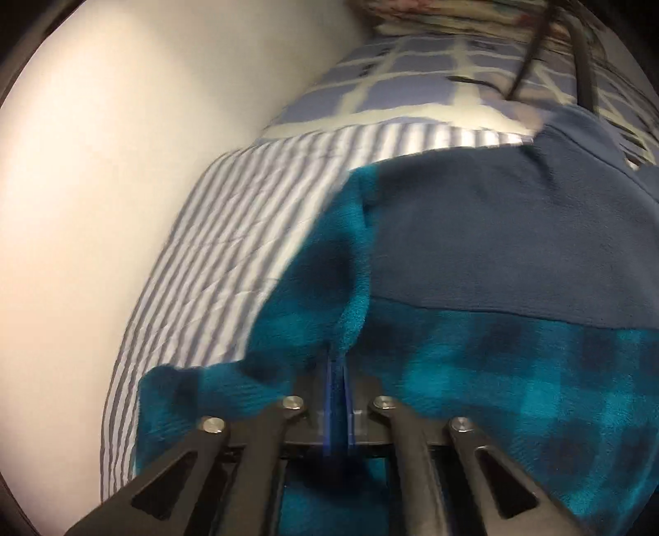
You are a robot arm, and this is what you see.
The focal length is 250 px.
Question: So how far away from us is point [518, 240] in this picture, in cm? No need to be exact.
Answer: approx. 12cm

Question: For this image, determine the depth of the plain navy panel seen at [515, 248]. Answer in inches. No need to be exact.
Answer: approx. 5in

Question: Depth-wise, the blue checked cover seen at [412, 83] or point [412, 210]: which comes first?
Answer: point [412, 210]

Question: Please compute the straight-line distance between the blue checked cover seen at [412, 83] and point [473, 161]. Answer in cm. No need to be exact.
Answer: approx. 26cm

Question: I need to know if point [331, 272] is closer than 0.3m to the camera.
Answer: yes

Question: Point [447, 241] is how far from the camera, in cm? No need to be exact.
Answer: approx. 13cm

